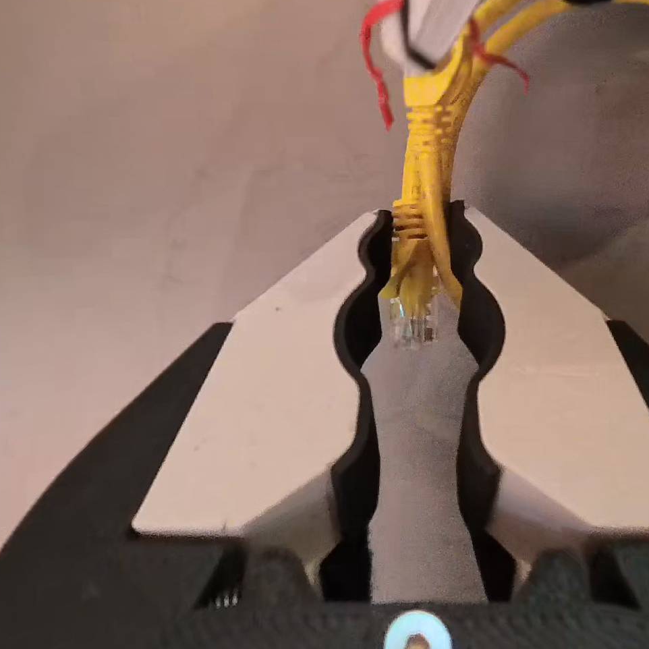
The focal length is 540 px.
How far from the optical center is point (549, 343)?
0.085 meters

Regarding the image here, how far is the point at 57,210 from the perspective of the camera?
0.721 ft

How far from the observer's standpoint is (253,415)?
0.082m

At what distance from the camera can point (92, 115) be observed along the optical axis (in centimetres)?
21.6

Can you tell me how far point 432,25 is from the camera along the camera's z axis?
0.065 m
